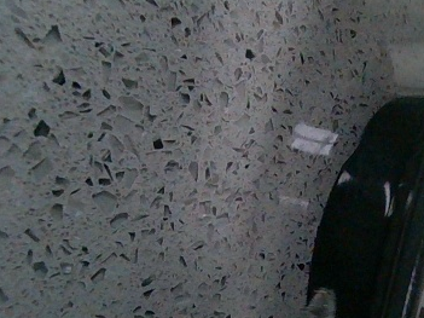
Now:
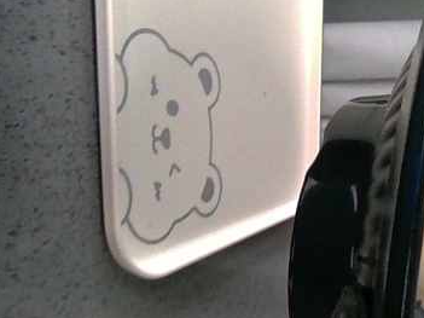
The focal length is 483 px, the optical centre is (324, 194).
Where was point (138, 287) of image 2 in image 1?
out of view
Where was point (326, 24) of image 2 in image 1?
out of view
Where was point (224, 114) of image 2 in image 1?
out of view
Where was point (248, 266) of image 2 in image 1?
out of view
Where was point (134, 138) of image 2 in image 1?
out of view
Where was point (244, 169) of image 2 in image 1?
out of view
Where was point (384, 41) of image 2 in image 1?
out of view
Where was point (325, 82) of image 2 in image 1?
out of view
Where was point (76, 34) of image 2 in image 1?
out of view
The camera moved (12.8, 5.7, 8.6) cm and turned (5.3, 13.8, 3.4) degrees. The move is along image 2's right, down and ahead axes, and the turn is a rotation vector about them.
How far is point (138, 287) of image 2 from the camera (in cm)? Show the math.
Same point in image 1: out of view, so can't triangulate
Depth ≈ 26.0 cm
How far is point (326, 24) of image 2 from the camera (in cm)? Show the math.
Same point in image 1: out of view, so can't triangulate
Depth ≈ 52.6 cm
